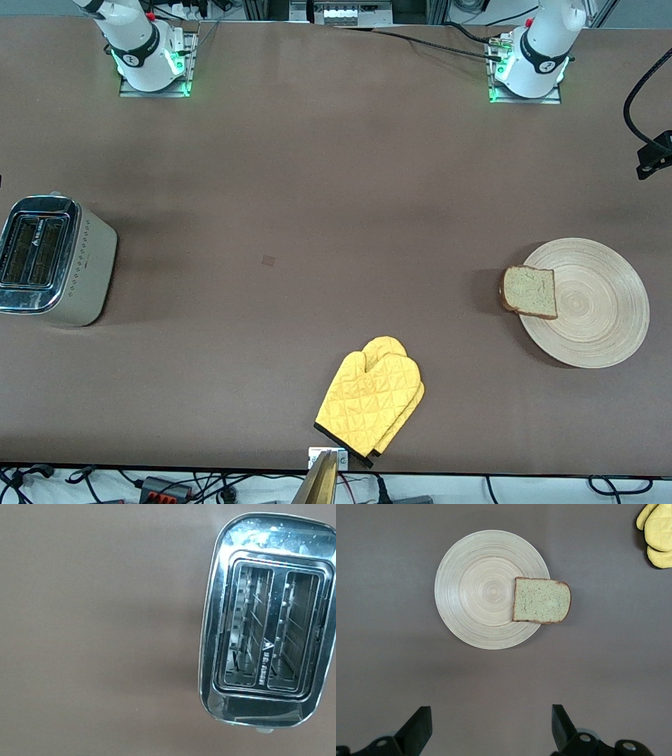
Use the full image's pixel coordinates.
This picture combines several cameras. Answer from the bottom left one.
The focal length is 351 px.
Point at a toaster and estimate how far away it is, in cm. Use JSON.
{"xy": [276, 631], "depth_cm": 40.4}
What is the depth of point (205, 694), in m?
0.418
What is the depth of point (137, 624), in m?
0.578
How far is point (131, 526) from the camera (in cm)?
54.2
